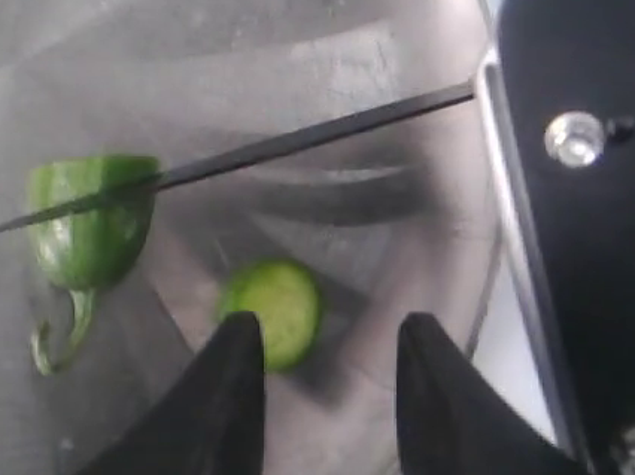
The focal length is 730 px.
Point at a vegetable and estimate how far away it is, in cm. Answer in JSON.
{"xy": [276, 289], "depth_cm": 17.2}
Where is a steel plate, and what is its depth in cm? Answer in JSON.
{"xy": [178, 3], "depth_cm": 19.5}
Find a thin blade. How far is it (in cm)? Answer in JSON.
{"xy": [365, 121], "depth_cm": 20.6}
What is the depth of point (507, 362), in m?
0.198
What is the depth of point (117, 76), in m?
0.181
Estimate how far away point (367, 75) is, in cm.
21.2
